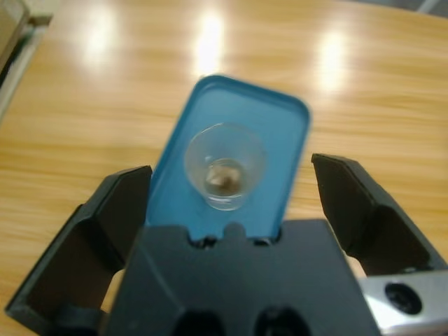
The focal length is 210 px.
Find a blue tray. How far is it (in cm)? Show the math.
Location: (274, 115)
Endpoints: (166, 145), (293, 182)
Span in pixels = √((293 - 166)² + (182 - 145)²) = 132 px
Real span ≈ 16.7 cm
Distance = focal length · real span / span in pixels = 210 · 16.7 / 132 = 26.6 cm
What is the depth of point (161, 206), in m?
0.254
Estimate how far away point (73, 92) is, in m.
0.299
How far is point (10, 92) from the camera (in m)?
0.305
